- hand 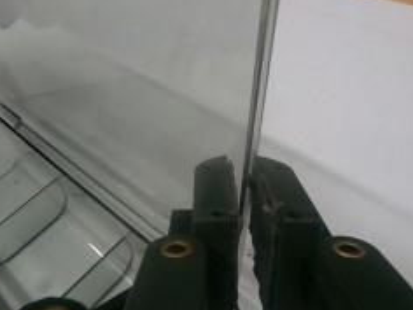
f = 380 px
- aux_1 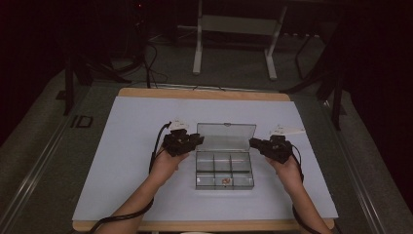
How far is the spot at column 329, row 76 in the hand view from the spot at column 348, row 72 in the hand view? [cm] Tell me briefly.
That's roughly 1.4 centimetres.
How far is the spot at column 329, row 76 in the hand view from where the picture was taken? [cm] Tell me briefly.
Roughly 27.1 centimetres from the viewpoint.
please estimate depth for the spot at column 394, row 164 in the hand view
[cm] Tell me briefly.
About 21.5 centimetres from the camera.
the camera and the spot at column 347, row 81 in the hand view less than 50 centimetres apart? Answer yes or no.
yes
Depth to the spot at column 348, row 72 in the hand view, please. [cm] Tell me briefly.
Around 27.2 centimetres.
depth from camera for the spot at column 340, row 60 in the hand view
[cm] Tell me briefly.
It's roughly 28.2 centimetres from the lens.
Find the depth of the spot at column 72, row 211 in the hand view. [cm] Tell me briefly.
The spot at column 72, row 211 in the hand view sits about 21.6 centimetres away.
